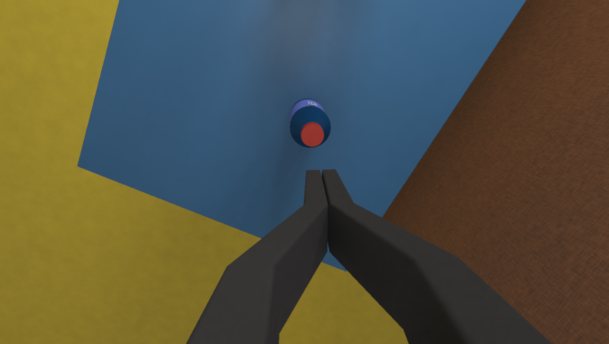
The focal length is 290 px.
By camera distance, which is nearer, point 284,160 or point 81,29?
point 284,160

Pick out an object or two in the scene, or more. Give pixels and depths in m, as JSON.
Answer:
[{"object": "bottle", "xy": [309, 123], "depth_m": 0.388}]

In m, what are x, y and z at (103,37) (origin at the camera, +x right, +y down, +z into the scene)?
(-0.868, -0.581, 1.268)

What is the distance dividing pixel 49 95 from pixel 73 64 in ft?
0.65

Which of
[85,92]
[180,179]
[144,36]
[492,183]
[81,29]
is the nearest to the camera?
[144,36]

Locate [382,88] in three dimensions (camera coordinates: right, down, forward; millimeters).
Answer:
(136, -146, 515)

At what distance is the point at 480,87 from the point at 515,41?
0.396 feet

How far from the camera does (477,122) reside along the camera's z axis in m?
0.72

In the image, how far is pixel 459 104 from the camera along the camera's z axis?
2.675 feet

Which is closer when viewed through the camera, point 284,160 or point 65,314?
point 284,160

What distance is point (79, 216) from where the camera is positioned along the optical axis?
1.56 meters

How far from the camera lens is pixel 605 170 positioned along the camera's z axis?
1.385 feet

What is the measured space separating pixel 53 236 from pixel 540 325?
6.818ft

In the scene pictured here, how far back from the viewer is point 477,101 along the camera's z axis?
753mm

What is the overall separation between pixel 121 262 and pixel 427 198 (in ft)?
5.59

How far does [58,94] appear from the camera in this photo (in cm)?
134.3

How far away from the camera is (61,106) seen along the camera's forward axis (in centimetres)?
136.2

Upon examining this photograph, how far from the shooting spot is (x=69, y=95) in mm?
1347
